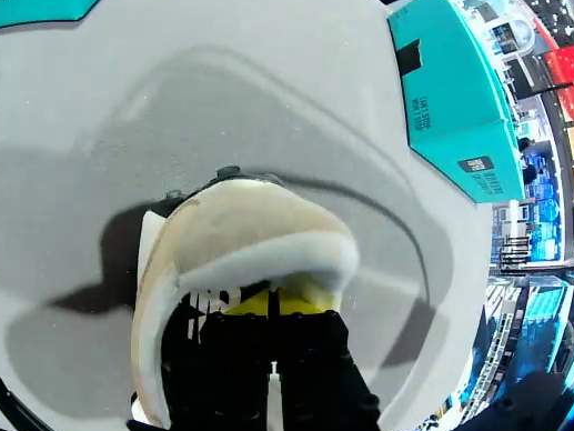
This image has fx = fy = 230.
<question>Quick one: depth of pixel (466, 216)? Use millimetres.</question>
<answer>Approx. 400 mm</answer>
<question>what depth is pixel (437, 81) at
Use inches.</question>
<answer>Approx. 9.0 in</answer>
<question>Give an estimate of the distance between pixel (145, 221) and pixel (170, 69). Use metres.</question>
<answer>Approx. 0.115 m</answer>
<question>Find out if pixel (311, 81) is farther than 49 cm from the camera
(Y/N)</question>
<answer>N</answer>
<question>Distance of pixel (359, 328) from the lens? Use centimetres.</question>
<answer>Approx. 22.0 cm</answer>
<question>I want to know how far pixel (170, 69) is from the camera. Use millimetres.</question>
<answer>Approx. 137 mm</answer>
